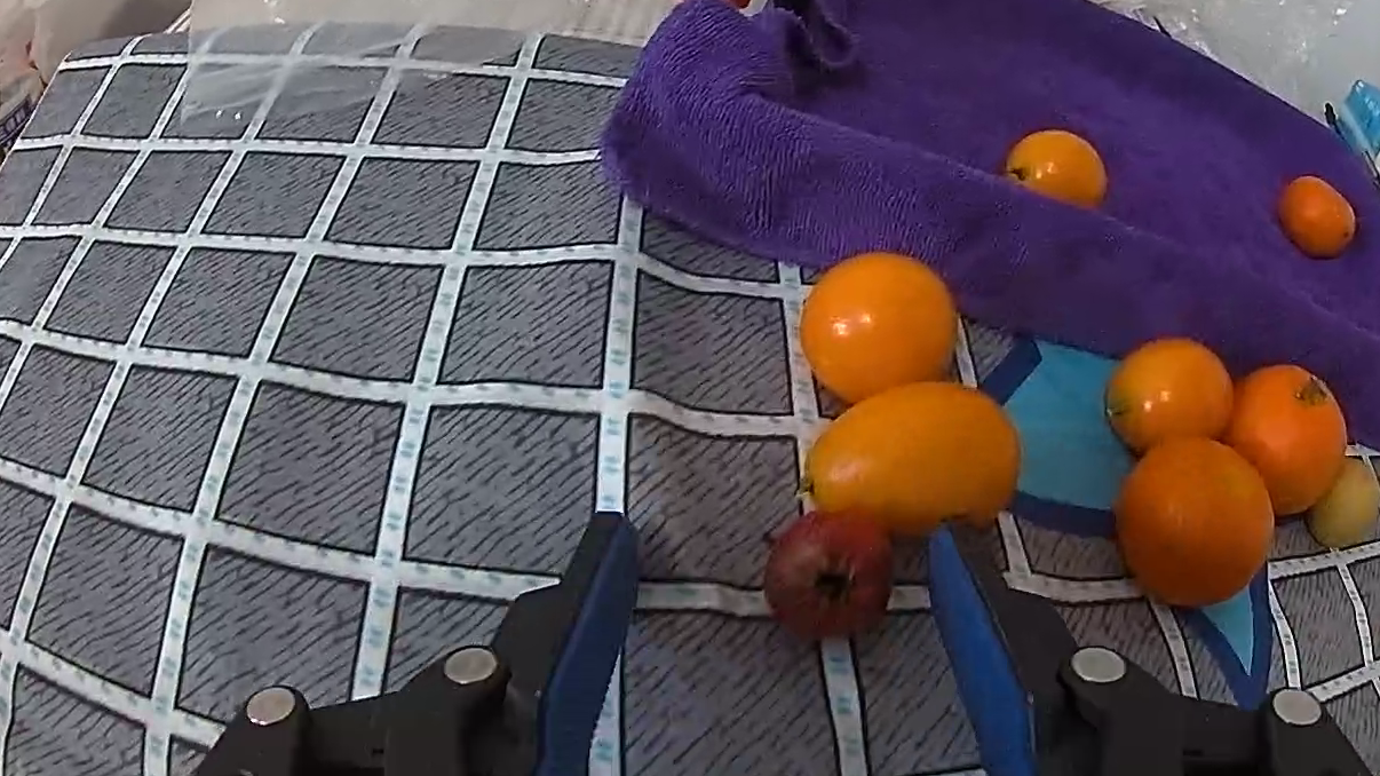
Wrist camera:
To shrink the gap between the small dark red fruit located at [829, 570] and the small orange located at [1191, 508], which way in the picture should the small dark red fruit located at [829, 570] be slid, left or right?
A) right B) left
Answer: A
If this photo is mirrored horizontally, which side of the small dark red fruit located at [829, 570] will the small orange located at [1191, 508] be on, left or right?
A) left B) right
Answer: A
